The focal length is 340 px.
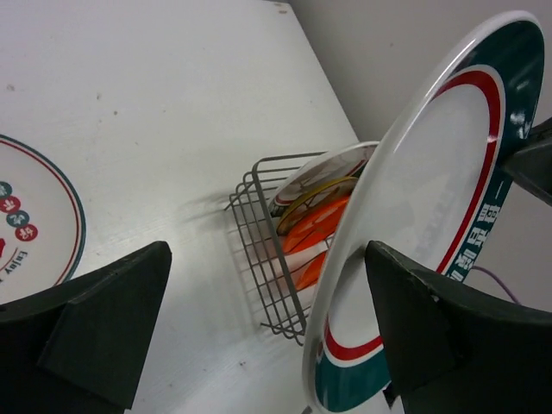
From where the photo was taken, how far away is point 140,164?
431 millimetres

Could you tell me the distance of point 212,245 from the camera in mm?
464

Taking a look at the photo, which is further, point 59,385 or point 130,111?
point 130,111

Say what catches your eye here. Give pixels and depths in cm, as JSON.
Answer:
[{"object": "small flat plate", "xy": [26, 224], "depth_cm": 32.7}, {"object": "rack", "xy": [258, 234], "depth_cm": 52.2}]

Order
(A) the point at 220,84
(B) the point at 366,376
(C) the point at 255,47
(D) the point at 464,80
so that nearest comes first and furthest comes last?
(D) the point at 464,80 < (B) the point at 366,376 < (A) the point at 220,84 < (C) the point at 255,47

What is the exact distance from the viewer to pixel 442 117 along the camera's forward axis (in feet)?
0.515

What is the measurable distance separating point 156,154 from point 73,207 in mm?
133

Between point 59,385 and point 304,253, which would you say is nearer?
point 59,385

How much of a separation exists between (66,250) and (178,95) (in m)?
0.275

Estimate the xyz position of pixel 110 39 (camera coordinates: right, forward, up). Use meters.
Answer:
(-0.230, 0.458, 0.237)

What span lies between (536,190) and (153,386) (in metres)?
0.396

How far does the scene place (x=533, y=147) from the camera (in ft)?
0.669

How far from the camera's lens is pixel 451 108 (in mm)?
157

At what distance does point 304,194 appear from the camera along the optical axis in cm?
46.2

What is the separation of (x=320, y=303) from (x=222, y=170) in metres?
0.417

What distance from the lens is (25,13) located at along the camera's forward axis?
0.396 metres

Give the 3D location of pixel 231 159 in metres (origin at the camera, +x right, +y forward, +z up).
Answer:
(-0.074, 0.532, 0.081)

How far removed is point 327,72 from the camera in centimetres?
87.4
